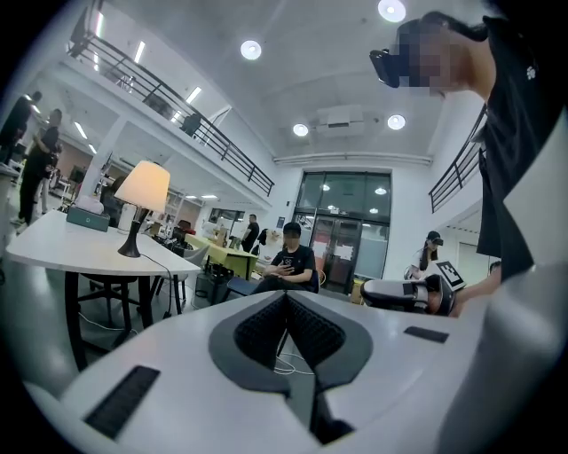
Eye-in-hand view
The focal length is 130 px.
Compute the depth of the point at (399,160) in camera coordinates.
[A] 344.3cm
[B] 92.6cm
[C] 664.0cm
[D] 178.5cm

A

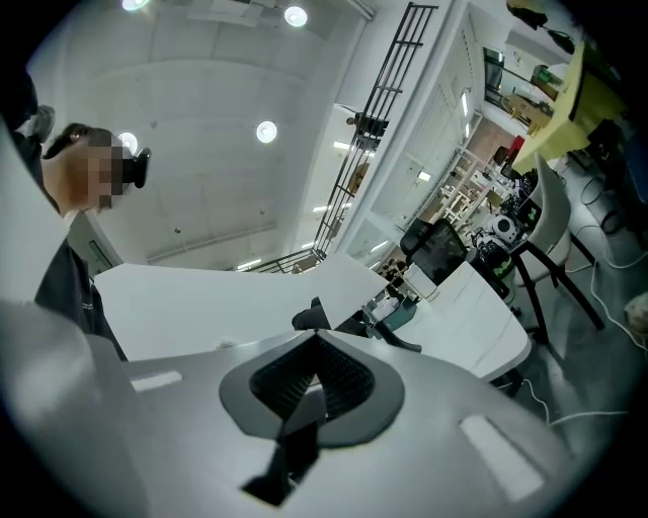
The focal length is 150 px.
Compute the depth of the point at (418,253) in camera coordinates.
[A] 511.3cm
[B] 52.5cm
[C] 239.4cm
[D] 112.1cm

D

